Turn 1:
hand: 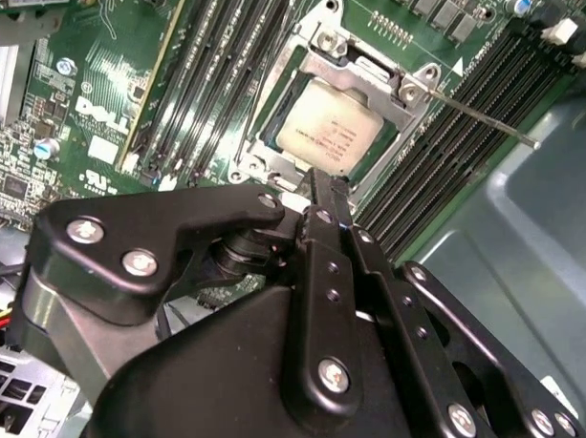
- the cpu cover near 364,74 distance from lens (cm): 17.0
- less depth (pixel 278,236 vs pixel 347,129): pixel 278,236
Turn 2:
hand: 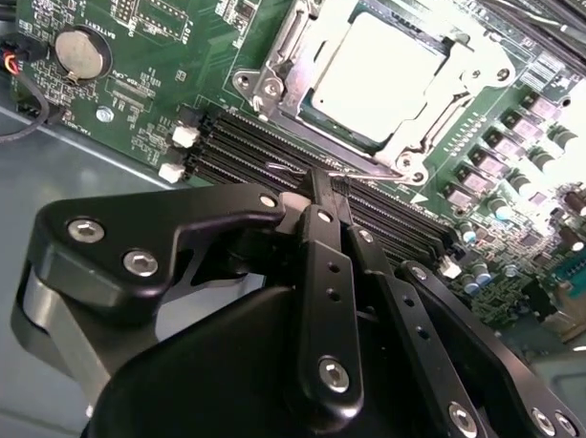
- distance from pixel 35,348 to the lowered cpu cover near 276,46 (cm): 12.9
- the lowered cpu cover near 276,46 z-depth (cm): 15.0
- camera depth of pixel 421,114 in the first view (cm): 18.5
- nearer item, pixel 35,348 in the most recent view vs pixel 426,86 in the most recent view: pixel 35,348 in the most recent view
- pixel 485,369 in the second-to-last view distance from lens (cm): 9.5
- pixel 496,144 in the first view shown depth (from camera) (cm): 19.1
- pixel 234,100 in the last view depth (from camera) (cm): 17.0
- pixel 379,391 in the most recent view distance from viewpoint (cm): 7.4
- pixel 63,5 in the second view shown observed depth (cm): 15.3
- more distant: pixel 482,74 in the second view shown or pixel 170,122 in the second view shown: pixel 170,122 in the second view shown
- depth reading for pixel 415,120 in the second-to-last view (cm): 18.7
